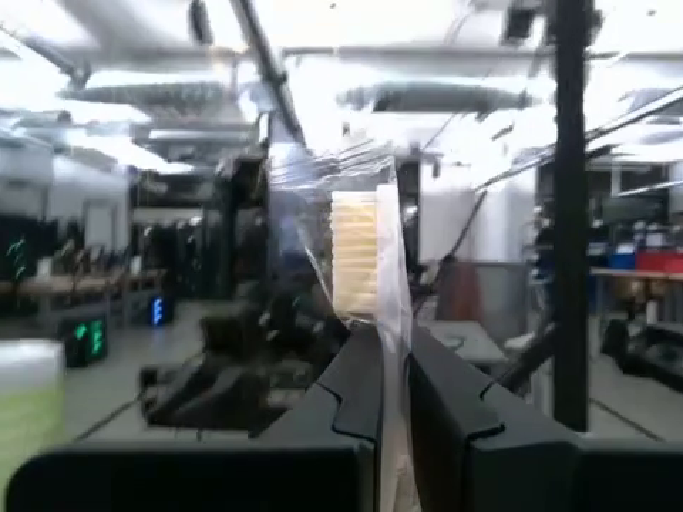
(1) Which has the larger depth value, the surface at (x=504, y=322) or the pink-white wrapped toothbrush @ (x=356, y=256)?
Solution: the surface at (x=504, y=322)
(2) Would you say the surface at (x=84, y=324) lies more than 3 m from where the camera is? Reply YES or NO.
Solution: YES
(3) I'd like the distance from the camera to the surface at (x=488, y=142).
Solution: 4.27 m
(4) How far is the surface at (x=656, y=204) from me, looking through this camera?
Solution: 4.72 m
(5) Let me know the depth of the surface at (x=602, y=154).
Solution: 4.82 m
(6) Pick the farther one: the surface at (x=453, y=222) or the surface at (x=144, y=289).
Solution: the surface at (x=144, y=289)
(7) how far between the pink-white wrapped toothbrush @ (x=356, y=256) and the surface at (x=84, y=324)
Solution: 5.20 m
